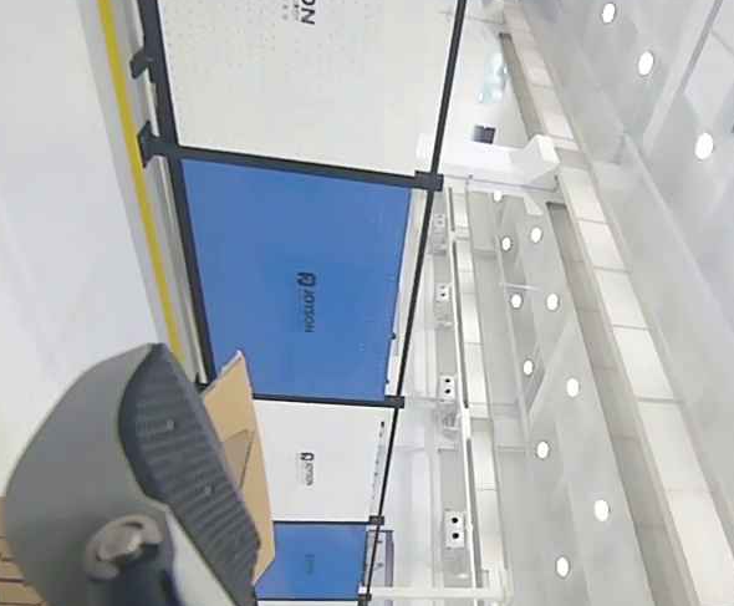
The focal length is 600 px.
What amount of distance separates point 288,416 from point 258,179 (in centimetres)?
148.3

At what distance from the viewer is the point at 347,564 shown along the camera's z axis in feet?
14.643

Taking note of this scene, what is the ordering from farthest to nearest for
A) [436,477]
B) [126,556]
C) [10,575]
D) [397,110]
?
1. [436,477]
2. [397,110]
3. [10,575]
4. [126,556]

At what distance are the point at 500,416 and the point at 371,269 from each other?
5151mm

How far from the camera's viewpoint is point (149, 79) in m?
2.435

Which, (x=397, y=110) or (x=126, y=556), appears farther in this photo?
(x=397, y=110)

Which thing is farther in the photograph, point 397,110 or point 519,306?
point 519,306

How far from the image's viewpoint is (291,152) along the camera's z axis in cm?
252.4

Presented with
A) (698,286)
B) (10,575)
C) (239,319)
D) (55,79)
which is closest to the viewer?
(10,575)

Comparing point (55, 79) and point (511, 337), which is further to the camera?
point (511, 337)

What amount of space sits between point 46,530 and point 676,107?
7.044 m

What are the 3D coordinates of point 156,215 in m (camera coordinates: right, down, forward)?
(-0.860, -0.355, 2.677)

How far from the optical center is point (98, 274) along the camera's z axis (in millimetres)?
2248

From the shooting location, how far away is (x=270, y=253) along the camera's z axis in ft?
9.287

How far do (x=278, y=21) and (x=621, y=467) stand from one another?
5262 millimetres

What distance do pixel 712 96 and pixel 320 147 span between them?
4.845 metres

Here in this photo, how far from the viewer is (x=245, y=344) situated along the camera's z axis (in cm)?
318.7

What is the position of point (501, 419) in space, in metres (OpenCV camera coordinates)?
(1.720, 1.493, 7.417)

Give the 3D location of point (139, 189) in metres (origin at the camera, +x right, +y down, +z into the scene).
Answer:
(-0.870, -0.435, 2.530)

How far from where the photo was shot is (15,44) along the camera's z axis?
1.670m

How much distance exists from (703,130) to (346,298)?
183.25 inches

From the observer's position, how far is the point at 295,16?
220.8cm

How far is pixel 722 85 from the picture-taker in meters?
5.342
